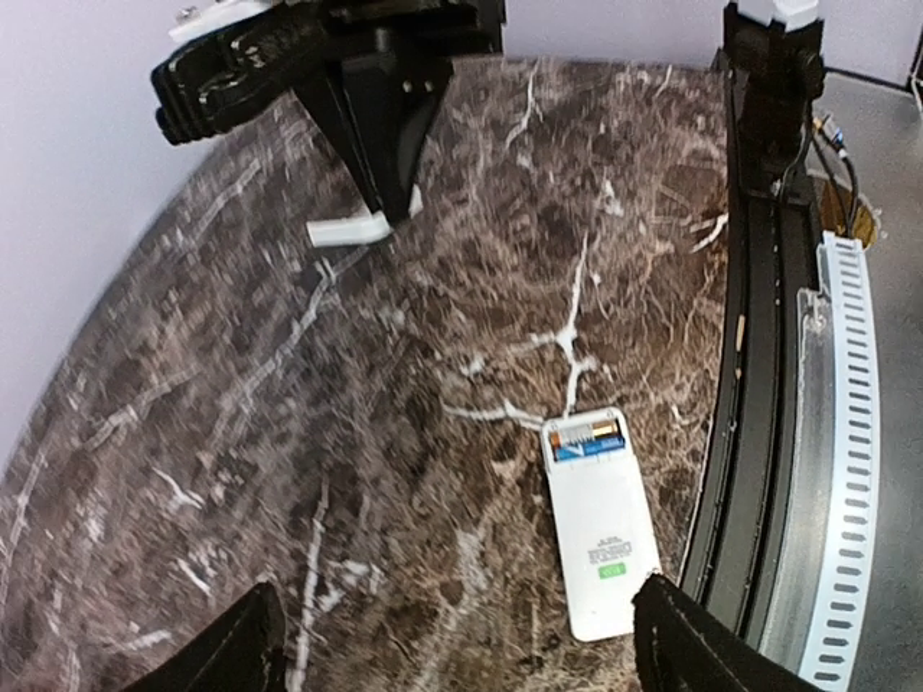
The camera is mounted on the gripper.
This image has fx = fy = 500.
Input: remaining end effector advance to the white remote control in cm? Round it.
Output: 12 cm.
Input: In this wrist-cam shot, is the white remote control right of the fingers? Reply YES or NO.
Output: YES.
